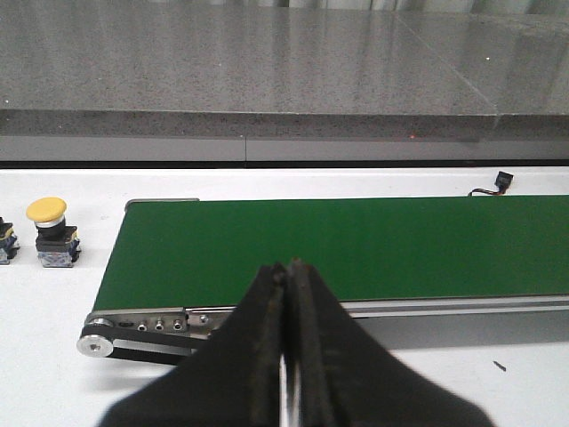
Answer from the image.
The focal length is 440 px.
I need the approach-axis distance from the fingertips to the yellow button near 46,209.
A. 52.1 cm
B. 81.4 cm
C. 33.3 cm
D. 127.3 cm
C.

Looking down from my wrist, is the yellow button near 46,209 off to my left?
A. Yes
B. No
A.

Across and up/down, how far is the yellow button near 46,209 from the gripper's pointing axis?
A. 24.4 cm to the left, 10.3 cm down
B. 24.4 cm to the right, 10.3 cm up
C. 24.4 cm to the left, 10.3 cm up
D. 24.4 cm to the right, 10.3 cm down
A.

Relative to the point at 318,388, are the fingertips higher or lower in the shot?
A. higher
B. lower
A.

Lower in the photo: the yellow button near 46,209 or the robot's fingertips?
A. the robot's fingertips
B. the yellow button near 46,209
A.

